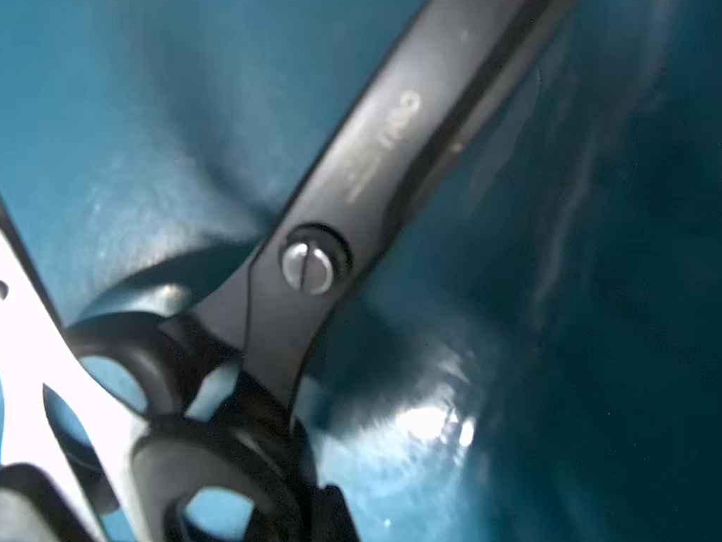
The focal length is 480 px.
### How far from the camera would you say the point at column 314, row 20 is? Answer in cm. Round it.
7 centimetres.

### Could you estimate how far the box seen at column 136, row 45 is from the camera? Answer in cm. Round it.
7 centimetres.

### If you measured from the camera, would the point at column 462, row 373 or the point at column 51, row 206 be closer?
The point at column 51, row 206.

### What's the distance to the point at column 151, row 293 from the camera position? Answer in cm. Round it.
10 centimetres.

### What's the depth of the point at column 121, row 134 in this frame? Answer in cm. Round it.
8 centimetres.

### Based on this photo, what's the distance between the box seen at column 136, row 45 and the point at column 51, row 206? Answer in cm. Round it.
4 centimetres.

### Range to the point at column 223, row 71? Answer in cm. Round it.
8 centimetres.

